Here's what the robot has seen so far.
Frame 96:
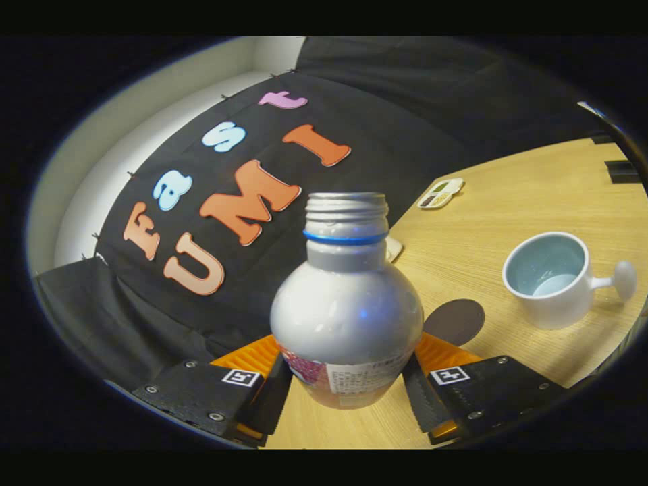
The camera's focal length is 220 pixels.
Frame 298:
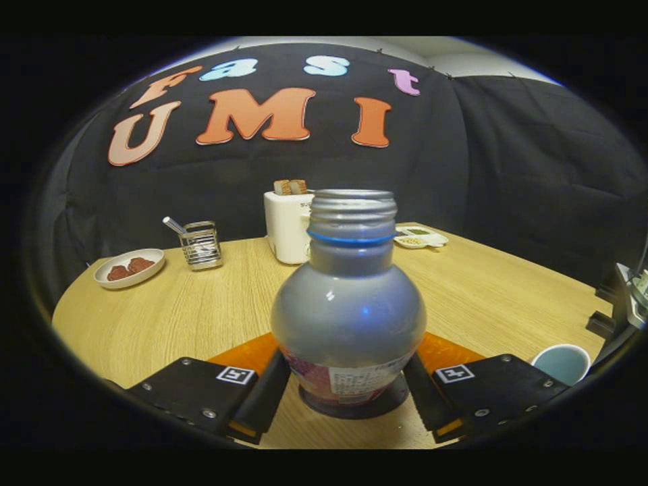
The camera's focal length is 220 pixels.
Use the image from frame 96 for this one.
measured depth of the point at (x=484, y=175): 342 mm
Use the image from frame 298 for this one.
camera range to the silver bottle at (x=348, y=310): 77 mm
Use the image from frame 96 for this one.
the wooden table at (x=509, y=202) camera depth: 231 mm
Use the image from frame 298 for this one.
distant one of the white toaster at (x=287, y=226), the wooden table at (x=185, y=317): The white toaster
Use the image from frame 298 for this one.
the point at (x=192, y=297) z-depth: 272 mm
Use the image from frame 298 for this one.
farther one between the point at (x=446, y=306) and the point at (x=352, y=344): The point at (x=446, y=306)
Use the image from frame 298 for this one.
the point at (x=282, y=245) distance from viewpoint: 369 mm
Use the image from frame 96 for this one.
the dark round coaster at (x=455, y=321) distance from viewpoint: 192 mm
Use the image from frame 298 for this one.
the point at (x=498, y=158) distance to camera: 577 mm
